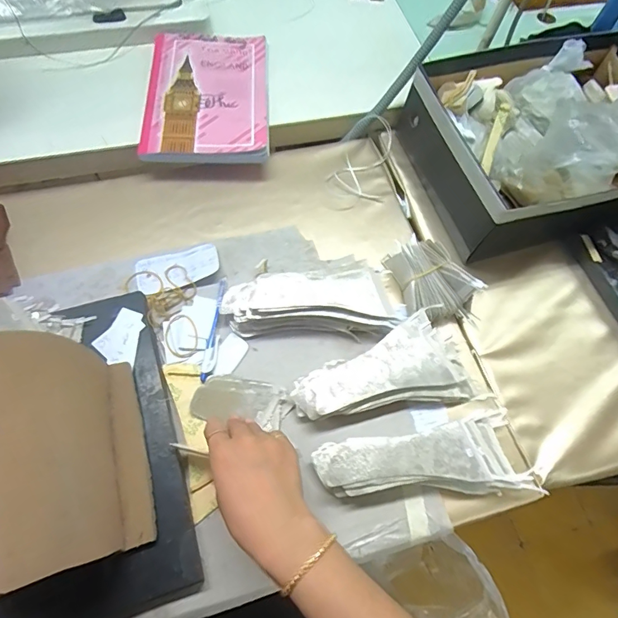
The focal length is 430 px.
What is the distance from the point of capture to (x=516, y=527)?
3.572ft

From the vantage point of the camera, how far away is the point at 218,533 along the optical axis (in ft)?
1.357

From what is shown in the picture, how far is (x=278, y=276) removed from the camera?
1.627 ft

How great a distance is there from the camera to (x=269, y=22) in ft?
2.392

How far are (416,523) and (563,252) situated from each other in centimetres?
40.7

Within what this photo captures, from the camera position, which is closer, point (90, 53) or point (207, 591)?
point (207, 591)

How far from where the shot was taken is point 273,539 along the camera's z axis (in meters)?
0.316

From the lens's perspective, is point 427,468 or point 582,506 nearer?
point 427,468

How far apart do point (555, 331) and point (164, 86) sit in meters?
0.621

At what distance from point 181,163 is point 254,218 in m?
0.121

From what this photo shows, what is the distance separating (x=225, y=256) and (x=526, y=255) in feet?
1.312

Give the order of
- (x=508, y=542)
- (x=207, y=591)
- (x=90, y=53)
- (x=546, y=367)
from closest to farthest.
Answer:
1. (x=207, y=591)
2. (x=546, y=367)
3. (x=90, y=53)
4. (x=508, y=542)

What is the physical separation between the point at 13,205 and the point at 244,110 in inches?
13.24

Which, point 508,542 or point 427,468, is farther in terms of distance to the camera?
point 508,542

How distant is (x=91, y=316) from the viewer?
47.2 centimetres

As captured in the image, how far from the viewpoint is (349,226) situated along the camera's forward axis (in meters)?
0.578

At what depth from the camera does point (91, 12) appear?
0.637m

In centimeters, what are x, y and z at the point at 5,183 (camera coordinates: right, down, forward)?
(-40.9, -16.9, 56.8)

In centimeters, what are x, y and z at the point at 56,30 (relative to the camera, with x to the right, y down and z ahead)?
(-37.9, -41.6, 63.2)

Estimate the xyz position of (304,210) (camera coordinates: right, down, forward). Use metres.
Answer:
(-0.006, -0.133, 0.581)

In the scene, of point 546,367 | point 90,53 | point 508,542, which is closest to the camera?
point 546,367

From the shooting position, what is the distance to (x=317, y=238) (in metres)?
0.567

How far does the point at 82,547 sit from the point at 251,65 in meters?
0.643
